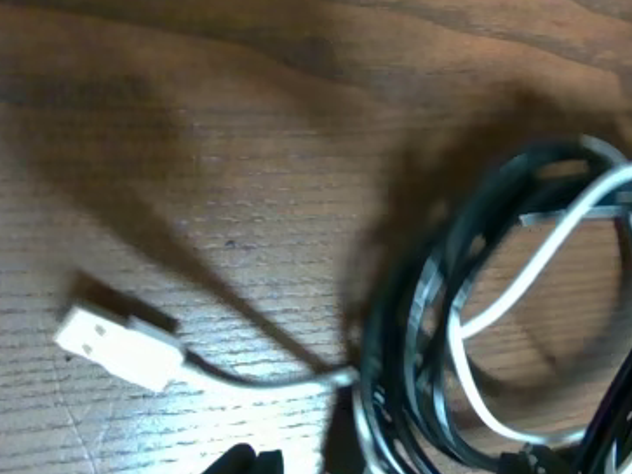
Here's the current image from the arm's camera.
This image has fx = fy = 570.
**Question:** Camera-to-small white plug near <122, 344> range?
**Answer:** 14cm

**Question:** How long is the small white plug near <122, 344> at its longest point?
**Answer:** 3cm

